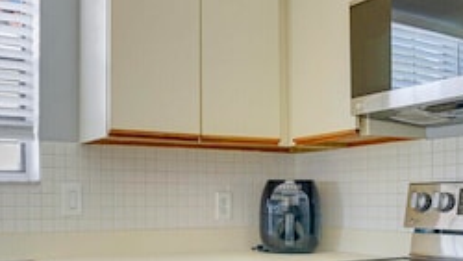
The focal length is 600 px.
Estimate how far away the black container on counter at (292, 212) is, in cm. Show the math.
Edges: (289, 179), (289, 253)
True span ~ 29.6 cm
Span in pixels = 253 - 179 = 74 px
Depth = focal length * true span / span in pixels = 600 * 29.6 / 74 = 240.0 cm
